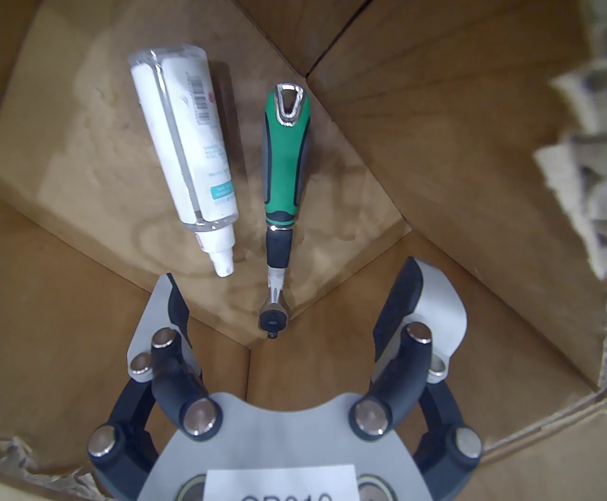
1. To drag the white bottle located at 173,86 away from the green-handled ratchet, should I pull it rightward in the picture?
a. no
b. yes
a
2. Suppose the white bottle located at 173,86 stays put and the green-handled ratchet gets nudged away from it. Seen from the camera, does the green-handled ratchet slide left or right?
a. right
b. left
a
